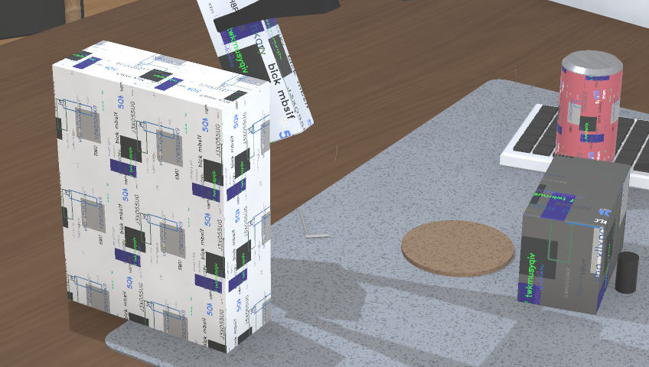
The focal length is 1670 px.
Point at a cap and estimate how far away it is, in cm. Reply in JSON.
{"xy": [627, 272], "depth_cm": 134.4}
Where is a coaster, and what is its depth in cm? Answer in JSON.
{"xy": [457, 248], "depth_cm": 141.2}
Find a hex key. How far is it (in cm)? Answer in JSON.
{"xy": [305, 228], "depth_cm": 144.5}
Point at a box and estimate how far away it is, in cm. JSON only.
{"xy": [573, 233], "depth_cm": 129.8}
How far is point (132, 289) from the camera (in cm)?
129.3
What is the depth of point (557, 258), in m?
1.31
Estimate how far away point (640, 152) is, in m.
1.57
